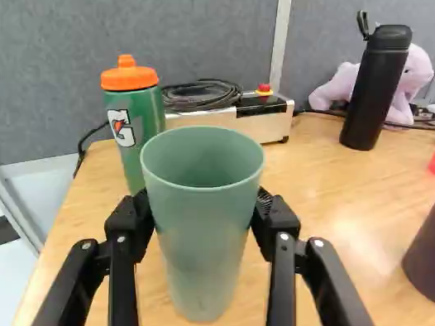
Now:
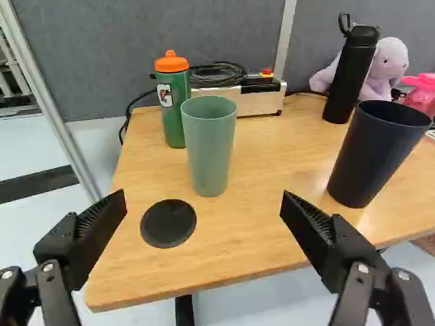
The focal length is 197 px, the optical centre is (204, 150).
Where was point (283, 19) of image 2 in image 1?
[276, 27]
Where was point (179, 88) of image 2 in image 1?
[143, 115]
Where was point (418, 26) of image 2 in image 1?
[416, 35]
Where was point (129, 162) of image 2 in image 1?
[67, 239]
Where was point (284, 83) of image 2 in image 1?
[291, 102]
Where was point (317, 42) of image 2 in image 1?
[315, 54]
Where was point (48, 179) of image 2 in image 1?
[0, 228]
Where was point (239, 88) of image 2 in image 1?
[234, 110]
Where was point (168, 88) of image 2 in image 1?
[124, 116]
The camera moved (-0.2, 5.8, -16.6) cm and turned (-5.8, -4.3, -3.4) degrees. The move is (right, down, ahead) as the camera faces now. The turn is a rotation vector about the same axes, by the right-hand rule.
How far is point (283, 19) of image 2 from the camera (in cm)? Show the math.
In image 1: (276, 27)
Lens distortion: small
With the camera's turn undone = (276, 27) rotated by (5.8, 4.3, 3.4) degrees = (308, -2)
Parallax in x = 308 - 283 = 25 px
Pixels from centre = 308 - 204 = 104 px
Depth = (focal length · move right - pixels from centre · move ahead) / parallax = (197 · (-0.2) - 104 · (-16.6)) / 25 = (-39.4 - (-1726.4)) / 25 = 1687 / 25 = 67.5 cm
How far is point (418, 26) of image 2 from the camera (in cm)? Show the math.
In image 1: (416, 35)
Lens distortion: too large to triangulate
Depth ≈ 77.6 cm
